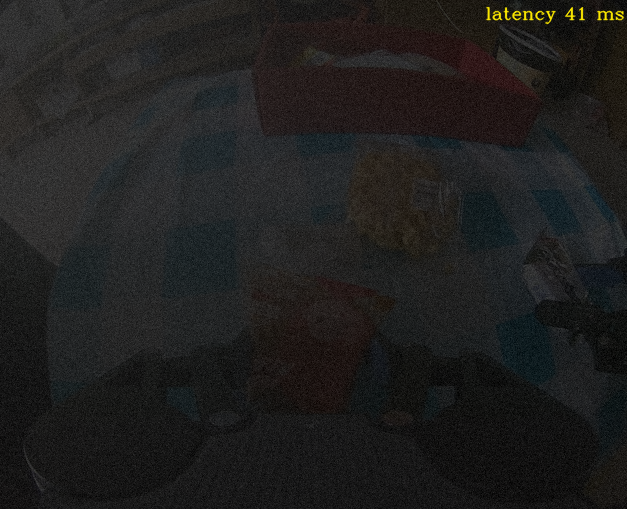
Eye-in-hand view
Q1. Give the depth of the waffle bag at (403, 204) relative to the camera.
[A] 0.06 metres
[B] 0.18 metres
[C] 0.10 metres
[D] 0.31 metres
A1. B

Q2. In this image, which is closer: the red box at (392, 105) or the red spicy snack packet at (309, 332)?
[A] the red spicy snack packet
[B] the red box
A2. A

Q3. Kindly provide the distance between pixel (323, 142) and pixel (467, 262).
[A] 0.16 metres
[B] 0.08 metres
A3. A

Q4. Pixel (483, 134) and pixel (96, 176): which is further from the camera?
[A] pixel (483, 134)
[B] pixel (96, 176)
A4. B

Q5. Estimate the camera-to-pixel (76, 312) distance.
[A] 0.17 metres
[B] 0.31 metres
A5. A

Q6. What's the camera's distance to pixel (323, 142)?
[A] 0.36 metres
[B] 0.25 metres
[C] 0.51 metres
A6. B

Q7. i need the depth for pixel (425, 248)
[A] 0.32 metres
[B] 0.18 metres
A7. B

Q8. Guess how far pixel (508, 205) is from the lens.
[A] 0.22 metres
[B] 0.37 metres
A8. A

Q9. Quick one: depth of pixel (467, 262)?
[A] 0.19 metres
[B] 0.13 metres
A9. A

